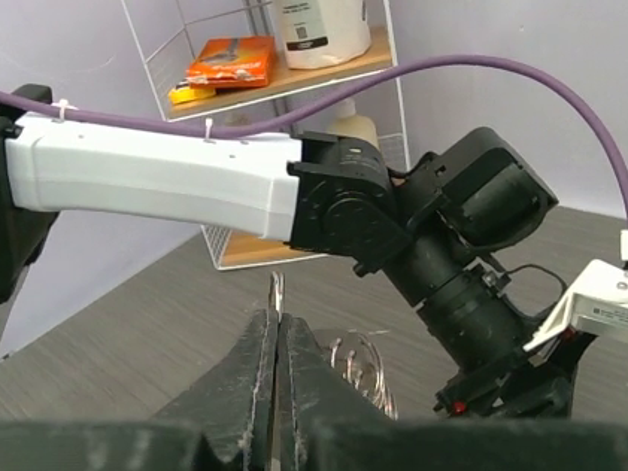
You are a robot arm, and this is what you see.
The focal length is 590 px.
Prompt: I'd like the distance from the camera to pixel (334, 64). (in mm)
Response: 725 millimeters.

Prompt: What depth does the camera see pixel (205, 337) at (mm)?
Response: 736 millimeters.

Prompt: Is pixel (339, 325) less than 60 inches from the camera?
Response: Yep.

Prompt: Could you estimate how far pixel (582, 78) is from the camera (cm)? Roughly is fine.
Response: 73 centimeters.

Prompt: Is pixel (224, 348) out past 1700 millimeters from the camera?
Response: Nope.

